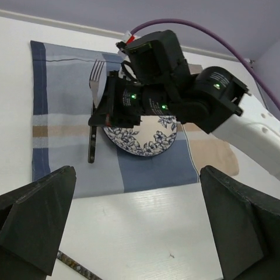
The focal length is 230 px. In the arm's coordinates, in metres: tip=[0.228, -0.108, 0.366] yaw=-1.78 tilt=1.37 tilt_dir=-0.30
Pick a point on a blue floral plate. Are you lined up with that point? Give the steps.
Blue floral plate: pixel (142, 139)
Going straight down, the gripper lands at: (74, 227)
Error right in the image ≈ 0.139 m
Error up in the image ≈ 0.217 m
Image right, in the arm's axes = (cos(yaw), sin(yaw)) = (cos(-1.78), sin(-1.78)) = (-0.208, -0.978)
Image up, in the arm's axes = (-sin(yaw), cos(yaw)) = (0.978, -0.208)
Move = error right × image right + error up × image up = 0.139 × (-0.208, -0.978) + 0.217 × (0.978, -0.208) = (0.183, -0.181) m
New position = tip + move = (0.228, -0.108) + (0.183, -0.181) = (0.411, -0.289) m
Distance to move = √(0.183² + (-0.181)²) = 0.257 m
Lined up (within 0.02 m)? 0.257 ≥ 0.02, so no
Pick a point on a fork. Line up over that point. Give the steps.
Fork: pixel (94, 111)
Going straight down, the gripper lands at: (74, 227)
Error right in the image ≈ 0.001 m
Error up in the image ≈ 0.213 m
Image right, in the arm's axes = (cos(yaw), sin(yaw)) = (cos(-1.78), sin(-1.78)) = (-0.208, -0.978)
Image up, in the arm's axes = (-sin(yaw), cos(yaw)) = (0.978, -0.208)
Move = error right × image right + error up × image up = 0.001 × (-0.208, -0.978) + 0.213 × (0.978, -0.208) = (0.208, -0.045) m
New position = tip + move = (0.228, -0.108) + (0.208, -0.045) = (0.436, -0.153) m
Distance to move = √(0.208² + (-0.045)²) = 0.213 m
Lined up already (within 0.02 m)? 0.213 ≥ 0.02, so no
